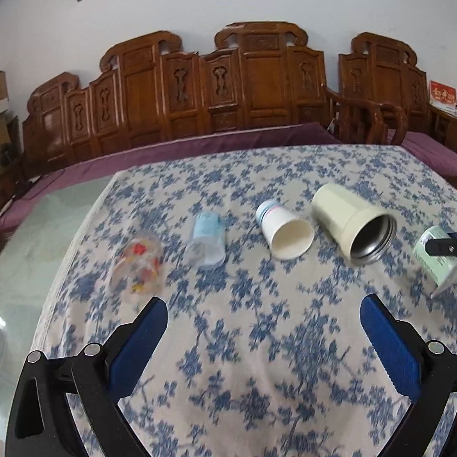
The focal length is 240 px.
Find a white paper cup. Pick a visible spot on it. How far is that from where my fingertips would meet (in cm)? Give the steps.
Where the fingertips would meet: pixel (264, 292), depth ≈ 13.1 cm
White paper cup: pixel (289, 235), depth ≈ 34.8 cm
Ahead = object depth - fingertip depth = 34.8 - 13.1 = 21.7 cm
Right of the fingertips ≈ 3.6 cm
Down from the fingertips ≈ -2.7 cm
Total distance = sqrt(ahead^2 + right^2 + down^2) = sqrt(21.7^2 + 3.6^2 + (-2.7)^2) = 22.2 cm
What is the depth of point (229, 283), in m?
0.330
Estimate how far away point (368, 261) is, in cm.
34.4
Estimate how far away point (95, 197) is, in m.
0.548
